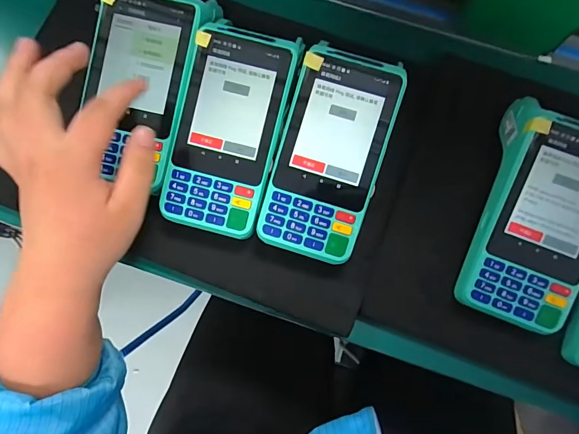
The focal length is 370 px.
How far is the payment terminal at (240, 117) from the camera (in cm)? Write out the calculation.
Edge pixels: (251, 31), (202, 230)
True size: about 15.7 cm
Apparent size = sqrt((251 - 202)^2 + (230 - 31)^2) = 205 px
Distance from the camera = focal length * true size / apparent size = 370 * 15.7 / 205 = 28.3 cm
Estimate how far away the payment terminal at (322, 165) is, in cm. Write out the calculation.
Edge pixels: (359, 56), (301, 255)
True size: about 15.7 cm
Apparent size = sqrt((359 - 301)^2 + (255 - 56)^2) = 207 px
Distance from the camera = focal length * true size / apparent size = 370 * 15.7 / 207 = 28.1 cm
